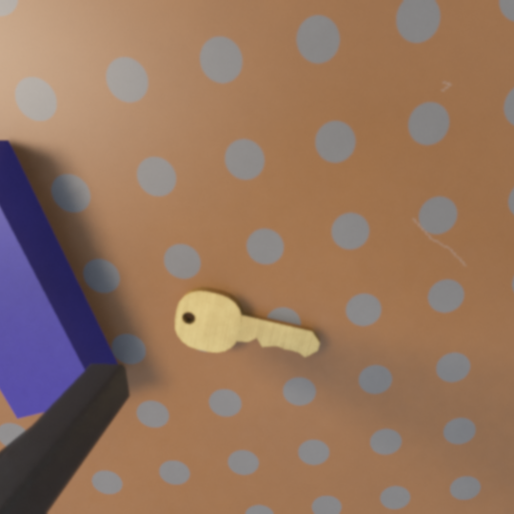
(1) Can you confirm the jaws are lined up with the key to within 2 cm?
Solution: No
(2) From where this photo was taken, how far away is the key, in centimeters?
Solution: ~11.5 cm
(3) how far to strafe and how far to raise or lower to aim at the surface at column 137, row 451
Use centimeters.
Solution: Left by 7.0 cm / down by 4.8 cm
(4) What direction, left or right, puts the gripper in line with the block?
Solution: Left
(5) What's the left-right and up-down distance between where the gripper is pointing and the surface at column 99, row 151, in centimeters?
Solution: Left by 6.7 cm / up by 4.8 cm
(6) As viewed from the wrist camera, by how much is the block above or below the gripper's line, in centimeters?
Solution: Up by 1.5 cm
